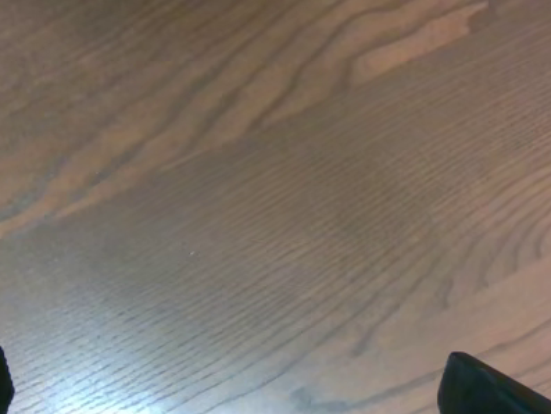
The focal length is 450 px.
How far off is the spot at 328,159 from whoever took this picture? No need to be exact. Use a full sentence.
The camera sees the spot at 328,159 at a depth of 13 in.

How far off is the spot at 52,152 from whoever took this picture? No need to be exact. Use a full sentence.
The camera sees the spot at 52,152 at a depth of 11 in.

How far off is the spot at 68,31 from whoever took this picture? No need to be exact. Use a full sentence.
The camera sees the spot at 68,31 at a depth of 11 in.

